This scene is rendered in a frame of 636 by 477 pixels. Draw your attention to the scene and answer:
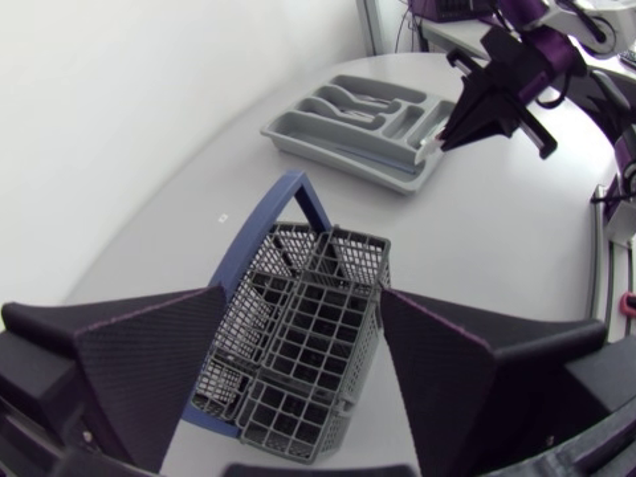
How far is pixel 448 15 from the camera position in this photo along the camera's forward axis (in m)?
0.965

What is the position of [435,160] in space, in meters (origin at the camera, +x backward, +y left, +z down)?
(-0.458, -0.194, -0.126)

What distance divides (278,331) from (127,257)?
48.4 cm

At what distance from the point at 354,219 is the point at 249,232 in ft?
0.944

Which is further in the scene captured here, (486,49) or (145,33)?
(145,33)

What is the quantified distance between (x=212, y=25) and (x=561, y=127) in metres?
0.899

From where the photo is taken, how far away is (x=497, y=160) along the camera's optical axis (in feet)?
1.523

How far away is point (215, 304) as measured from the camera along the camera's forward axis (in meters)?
0.095

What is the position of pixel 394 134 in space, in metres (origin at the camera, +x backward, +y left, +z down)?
(-0.545, -0.148, -0.200)

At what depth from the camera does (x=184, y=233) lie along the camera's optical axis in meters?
0.554

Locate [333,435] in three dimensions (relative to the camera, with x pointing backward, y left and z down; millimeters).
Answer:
(-231, -14, 180)

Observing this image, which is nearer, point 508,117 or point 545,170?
point 508,117

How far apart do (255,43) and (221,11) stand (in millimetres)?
157

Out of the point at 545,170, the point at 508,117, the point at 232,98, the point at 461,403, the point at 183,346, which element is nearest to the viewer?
the point at 461,403

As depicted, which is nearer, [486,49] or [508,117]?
[486,49]

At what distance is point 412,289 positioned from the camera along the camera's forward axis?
376 millimetres

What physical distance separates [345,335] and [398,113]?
18.03 inches

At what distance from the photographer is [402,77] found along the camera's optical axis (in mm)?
728

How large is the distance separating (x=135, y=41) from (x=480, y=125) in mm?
702

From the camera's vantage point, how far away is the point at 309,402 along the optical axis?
0.215 meters

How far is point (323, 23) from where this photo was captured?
935 millimetres

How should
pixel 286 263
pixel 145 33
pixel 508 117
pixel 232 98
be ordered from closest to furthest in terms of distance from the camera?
1. pixel 508 117
2. pixel 286 263
3. pixel 145 33
4. pixel 232 98

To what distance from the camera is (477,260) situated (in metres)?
0.372
